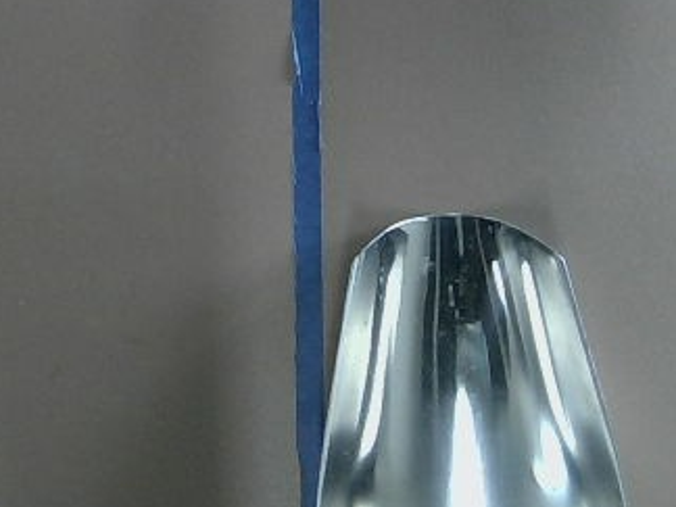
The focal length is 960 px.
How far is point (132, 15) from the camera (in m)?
0.347
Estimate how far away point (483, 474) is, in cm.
31.8
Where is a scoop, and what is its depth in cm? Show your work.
Position in the image: (474, 478)
Edges: (324, 435), (610, 435)
Size in pixels = 610 - 324 = 286 px
Physical size: about 9.5 cm
Distance = focal length * physical size / size in pixels = 960 * 9.5 / 286 = 31.9 cm
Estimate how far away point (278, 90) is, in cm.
34.4
